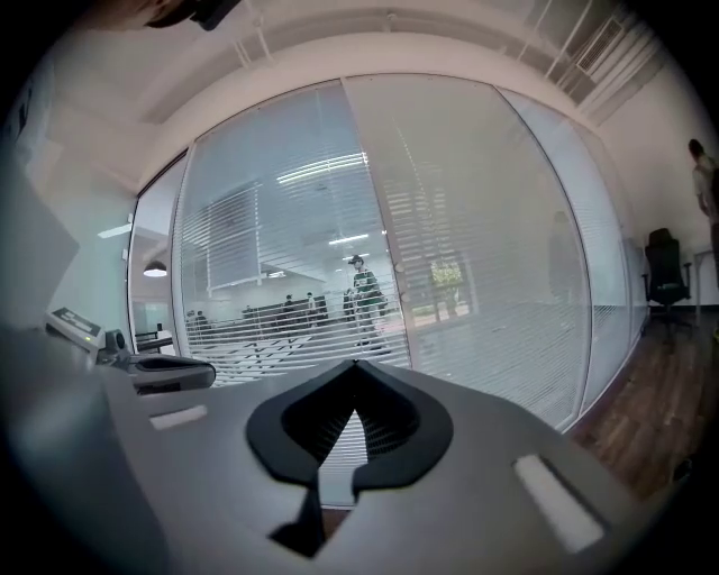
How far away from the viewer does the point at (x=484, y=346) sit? 464 millimeters
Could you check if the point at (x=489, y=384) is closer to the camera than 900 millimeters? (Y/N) Y
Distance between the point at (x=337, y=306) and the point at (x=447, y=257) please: 371 millimeters
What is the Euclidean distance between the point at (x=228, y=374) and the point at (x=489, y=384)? 964 millimeters
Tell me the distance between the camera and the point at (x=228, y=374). 517 millimeters
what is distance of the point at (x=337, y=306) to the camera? 506 millimeters
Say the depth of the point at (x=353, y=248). 512 millimeters
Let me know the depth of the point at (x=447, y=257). 488 millimeters
